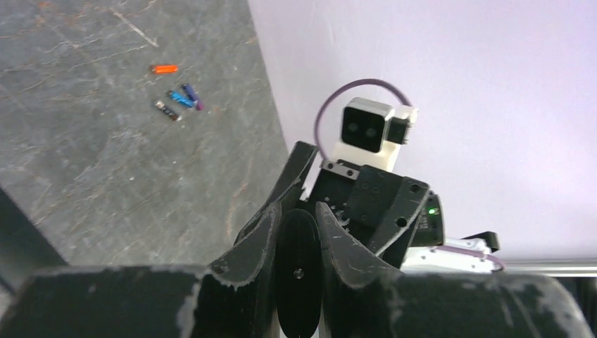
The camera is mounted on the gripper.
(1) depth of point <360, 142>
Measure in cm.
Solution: 29.0cm.
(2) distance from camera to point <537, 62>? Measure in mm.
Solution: 615mm.
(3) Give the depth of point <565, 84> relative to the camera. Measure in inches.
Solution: 24.3in.
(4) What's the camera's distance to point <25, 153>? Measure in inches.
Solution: 9.9in.
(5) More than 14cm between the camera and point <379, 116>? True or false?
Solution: True.
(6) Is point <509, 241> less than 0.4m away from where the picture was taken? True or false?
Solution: False.
